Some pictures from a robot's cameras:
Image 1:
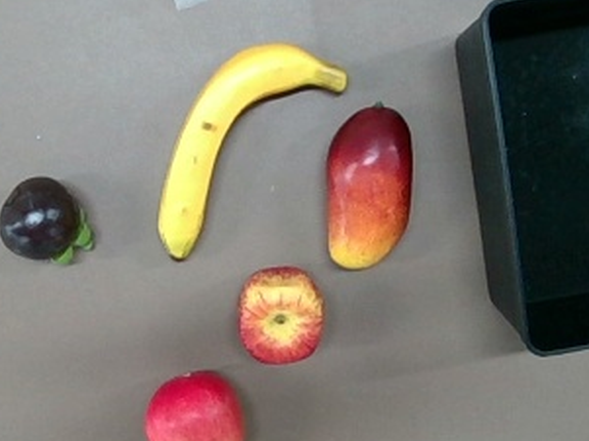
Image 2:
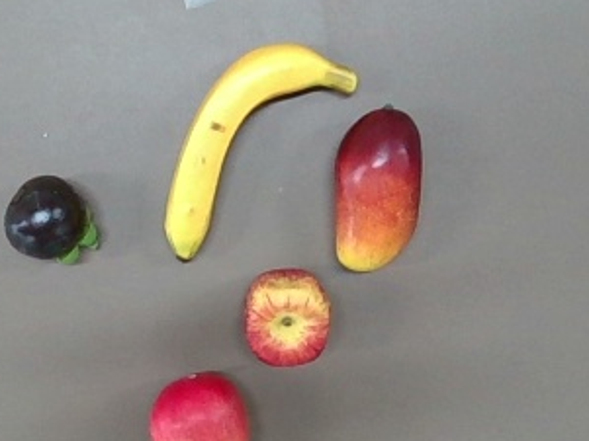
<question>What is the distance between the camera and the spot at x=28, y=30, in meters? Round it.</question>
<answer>Approximately 0.57 m</answer>
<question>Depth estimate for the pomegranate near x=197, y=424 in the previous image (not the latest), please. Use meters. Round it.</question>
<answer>Approximately 0.55 m</answer>
